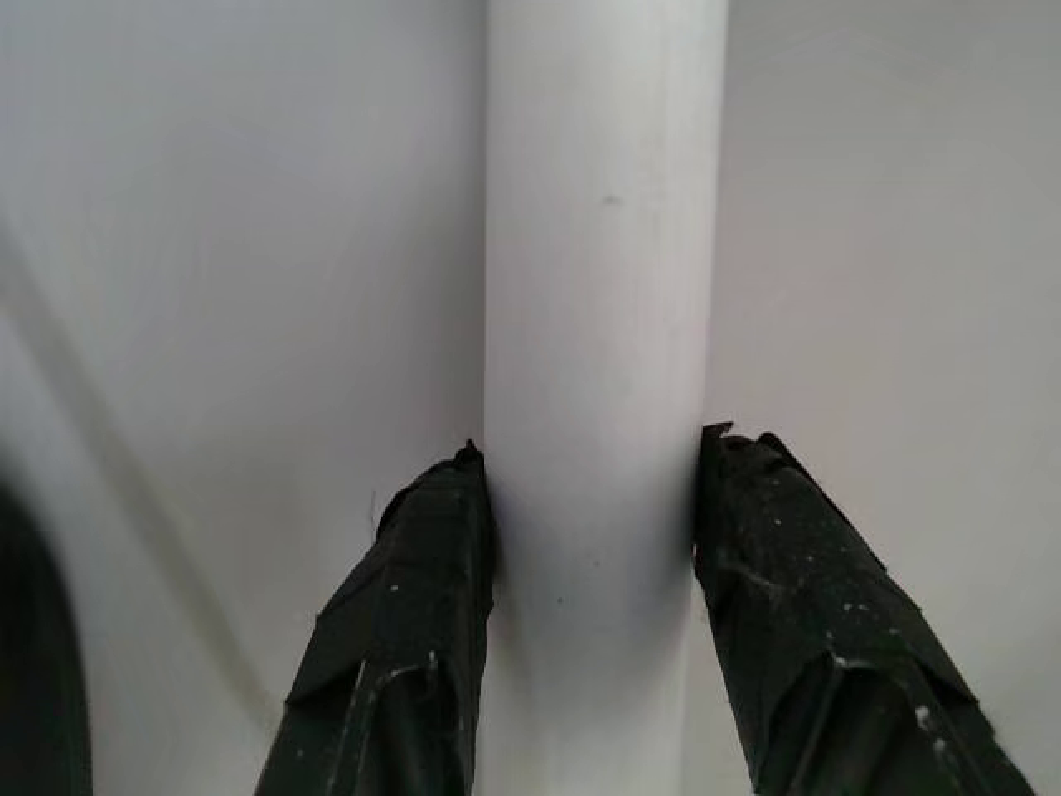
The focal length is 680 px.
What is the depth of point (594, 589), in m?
0.087
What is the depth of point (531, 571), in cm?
8.9
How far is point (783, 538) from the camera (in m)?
0.070
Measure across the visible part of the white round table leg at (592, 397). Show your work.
True span ≈ 2.8 cm
Opposite edges: (484, 396), (701, 399)
Span in the image = √((701 − 484)² + (399 − 396)²) = 217 px
